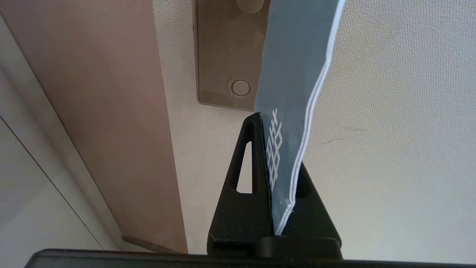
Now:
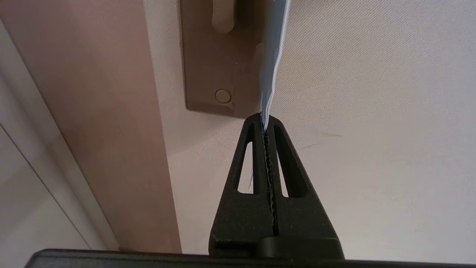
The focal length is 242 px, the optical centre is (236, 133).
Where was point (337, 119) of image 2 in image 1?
[362, 113]
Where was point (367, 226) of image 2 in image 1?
[380, 221]
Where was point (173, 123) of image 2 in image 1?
[183, 113]
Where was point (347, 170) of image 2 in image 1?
[367, 166]
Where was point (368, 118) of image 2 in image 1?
[397, 113]
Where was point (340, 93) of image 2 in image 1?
[368, 85]
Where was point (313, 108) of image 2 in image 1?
[337, 100]
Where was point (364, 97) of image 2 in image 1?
[395, 90]
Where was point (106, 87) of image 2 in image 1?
[106, 72]
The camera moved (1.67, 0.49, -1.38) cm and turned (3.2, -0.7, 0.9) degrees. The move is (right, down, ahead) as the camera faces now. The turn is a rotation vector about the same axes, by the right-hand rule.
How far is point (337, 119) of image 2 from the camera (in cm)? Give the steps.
Same point in image 1: (362, 113)
Lens distortion: small
Corrected for the turn = (362, 113) rotated by (-3.2, 0.7, -0.9) degrees = (365, 124)
Disparity in x = 365 - 337 = 28 px
Pixels from centre = 365 - 236 = 129 px
Depth = (focal length × move right - pixels from centre × move ahead) / disparity = (242 × 1.67 - 129 × (-1.38)) / 28 = (404.14 - (-178.02)) / 28 = 582.16 / 28 = 20.8 cm
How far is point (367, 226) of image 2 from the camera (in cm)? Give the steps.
Same point in image 1: (380, 221)
Lens distortion: small
Corrected for the turn = (380, 221) rotated by (-3.2, 0.7, -0.9) degrees = (389, 235)
Disparity in x = 389 - 367 = 22 px
Pixels from centre = 389 - 236 = 153 px
Depth = (focal length × move right - pixels from centre × move ahead) / disparity = (242 × 1.67 - 153 × (-1.38)) / 22 = (404.14 - (-211.14)) / 22 = 615.28 / 22 = 28.0 cm
